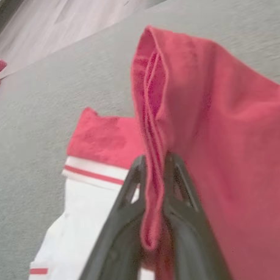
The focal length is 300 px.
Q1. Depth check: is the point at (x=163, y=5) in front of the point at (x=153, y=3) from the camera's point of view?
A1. yep

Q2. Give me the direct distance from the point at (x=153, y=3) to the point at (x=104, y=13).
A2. about 103.0 centimeters

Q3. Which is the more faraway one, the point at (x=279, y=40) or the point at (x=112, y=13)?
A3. the point at (x=112, y=13)

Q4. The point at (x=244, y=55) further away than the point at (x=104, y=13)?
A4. nope

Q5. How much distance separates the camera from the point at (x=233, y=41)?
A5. about 23.4 centimeters

